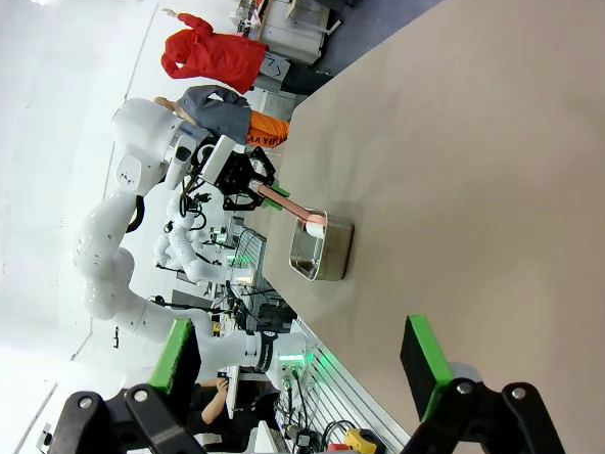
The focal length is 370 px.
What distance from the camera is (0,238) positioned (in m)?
3.514

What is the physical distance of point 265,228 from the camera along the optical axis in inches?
88.84

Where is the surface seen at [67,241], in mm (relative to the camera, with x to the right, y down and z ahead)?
(-2843, 176, 3883)

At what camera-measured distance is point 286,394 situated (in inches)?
44.92

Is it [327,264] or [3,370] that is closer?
[327,264]

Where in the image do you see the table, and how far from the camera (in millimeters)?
[509,131], 334 millimeters

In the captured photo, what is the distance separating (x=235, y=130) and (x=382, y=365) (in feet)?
9.677

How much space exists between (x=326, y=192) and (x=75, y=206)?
4.131m

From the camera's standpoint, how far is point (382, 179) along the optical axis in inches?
22.97

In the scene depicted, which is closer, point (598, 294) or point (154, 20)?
point (598, 294)

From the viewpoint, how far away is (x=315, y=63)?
420.8 cm

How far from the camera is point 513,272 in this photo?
0.306 metres

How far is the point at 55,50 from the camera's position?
3.493m

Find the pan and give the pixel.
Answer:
[322, 255]

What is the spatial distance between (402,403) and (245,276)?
73.33 inches

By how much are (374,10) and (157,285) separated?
3.742 meters

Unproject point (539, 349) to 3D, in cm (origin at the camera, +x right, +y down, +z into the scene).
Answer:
(20.0, 10.3, 25.7)

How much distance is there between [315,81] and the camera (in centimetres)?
335.6

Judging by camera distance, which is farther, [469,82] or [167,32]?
[167,32]
